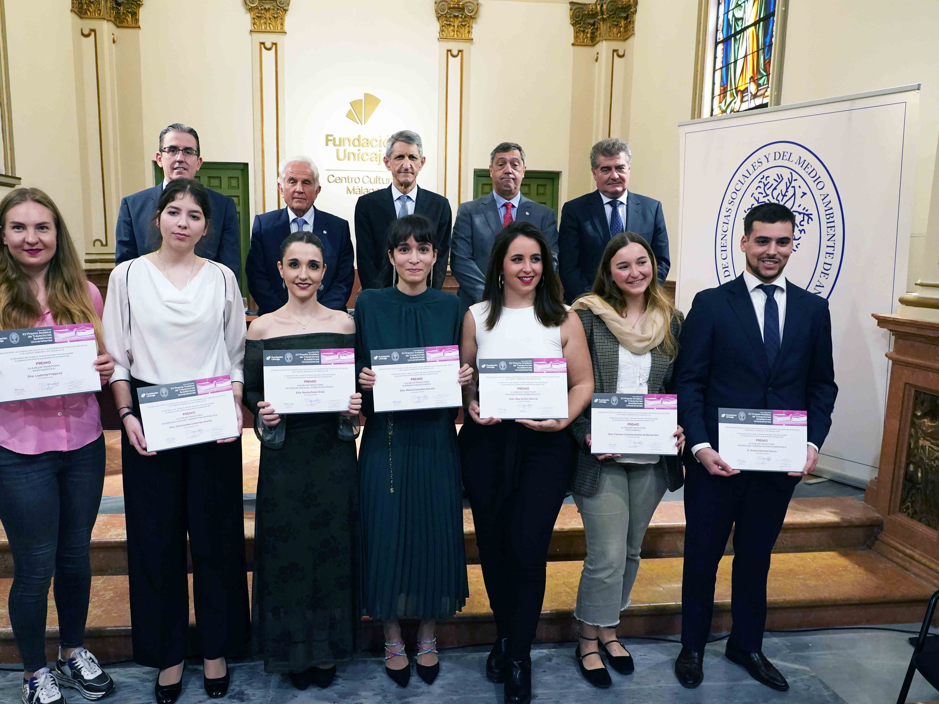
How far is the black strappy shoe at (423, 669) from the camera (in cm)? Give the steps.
Opposite edges: (425, 641), (430, 684)
True size across the line of sight ≈ 16.5 cm
Size in pixels = √((430 - 425)² + (684 - 641)²) = 43 px
Focal length ≈ 740 px
Distance from the camera = focal length × true size / size in pixels = 740 × 16.5 / 43 = 284.0 cm
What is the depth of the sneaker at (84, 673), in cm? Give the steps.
Opposite edges: (60, 657), (95, 700)
True size across the line of sight ≈ 20.2 cm
Size in pixels = √((95 - 60)² + (700 - 657)²) = 55 px
Distance from the camera = focal length × true size / size in pixels = 740 × 20.2 / 55 = 271.8 cm
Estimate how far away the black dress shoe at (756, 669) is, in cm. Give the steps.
Opposite edges: (727, 643), (788, 688)
True size across the line of sight ≈ 29.4 cm
Size in pixels = √((788 - 727)² + (688 - 643)²) = 76 px
Distance from the camera = focal length × true size / size in pixels = 740 × 29.4 / 76 = 286.3 cm
